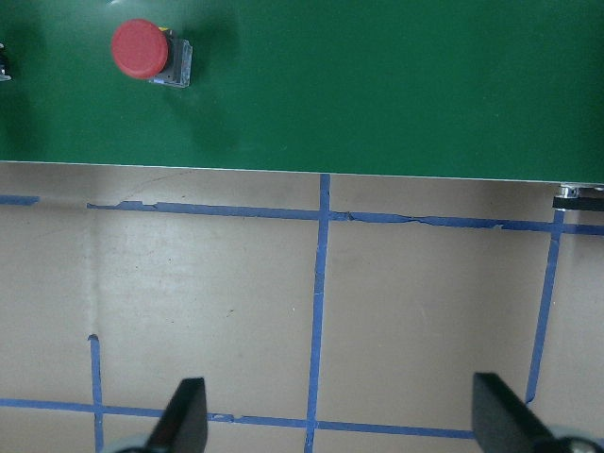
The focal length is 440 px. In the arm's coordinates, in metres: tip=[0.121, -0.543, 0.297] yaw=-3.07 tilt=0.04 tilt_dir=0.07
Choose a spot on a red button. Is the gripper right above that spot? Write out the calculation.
Red button: pixel (142, 49)
Where the gripper would land: (328, 249)
Gap right in the image: about -0.128 m
Gap up in the image: about 0.167 m
Image right, in the arm's axes = (cos(yaw), sin(yaw)) = (cos(-3.07), sin(-3.07)) = (-0.997, -0.072)
Image up, in the arm's axes = (-sin(yaw), cos(yaw)) = (0.072, -0.997)
Move = gap right * image right + gap up * image up = -0.128 * (-0.997, -0.072) + 0.167 * (0.072, -0.997) = (0.140, -0.157) m
Goal = tip + move = (0.121, -0.543) + (0.140, -0.157) = (0.261, -0.700) m
Length of the move = sqrt(0.140^2 + (-0.157)^2) = 0.210 m
Lined up (within 0.02 m)? 0.210 >= 0.02, so no
